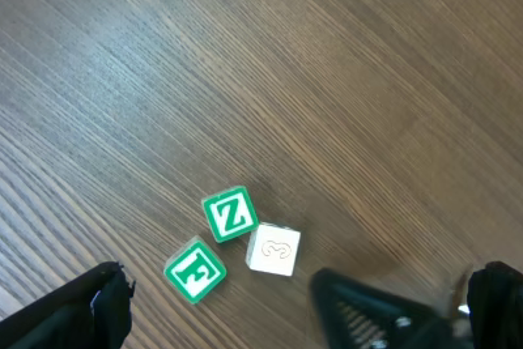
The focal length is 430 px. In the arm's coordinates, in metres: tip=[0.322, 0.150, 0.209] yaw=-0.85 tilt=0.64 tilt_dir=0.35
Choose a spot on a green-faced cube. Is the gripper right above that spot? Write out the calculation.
Green-faced cube: pixel (229, 207)
Spot straight below the gripper: (229, 222)
Error right in the image ≈ -0.001 m
Error up in the image ≈ 0.010 m
Image right, in the arm's axes = (cos(yaw), sin(yaw)) = (cos(-0.85), sin(-0.85)) = (0.660, -0.751)
Image up, in the arm's axes = (-sin(yaw), cos(yaw)) = (0.751, 0.660)
Move = error right × image right + error up × image up = -0.001 × (0.660, -0.751) + 0.010 × (0.751, 0.660) = (0.007, 0.007) m
Goal = tip + move = (0.322, 0.150) + (0.007, 0.007) = (0.329, 0.157) m
Distance to move = √(0.007² + 0.007²) = 0.010 m
Lined up (within 0.02 m)? 0.010 < 0.02, so yes
